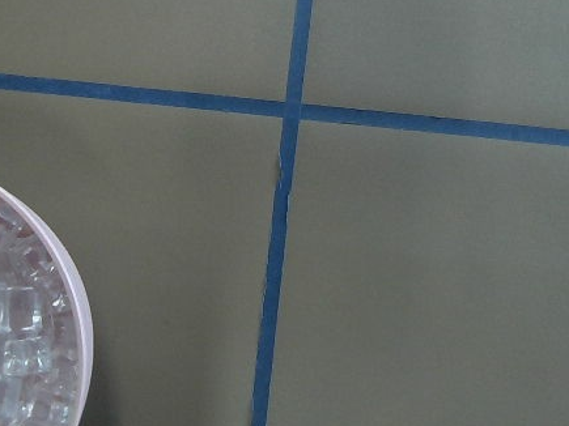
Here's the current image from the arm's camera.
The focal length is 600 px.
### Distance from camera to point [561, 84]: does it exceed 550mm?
No

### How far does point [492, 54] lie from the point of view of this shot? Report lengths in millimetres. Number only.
381

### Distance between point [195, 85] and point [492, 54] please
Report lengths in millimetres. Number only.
188

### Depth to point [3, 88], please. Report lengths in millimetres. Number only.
378

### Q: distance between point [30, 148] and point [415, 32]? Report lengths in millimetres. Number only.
256

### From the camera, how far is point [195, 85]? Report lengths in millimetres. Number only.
380

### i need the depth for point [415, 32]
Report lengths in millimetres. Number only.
381

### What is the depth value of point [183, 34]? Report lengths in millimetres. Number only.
380

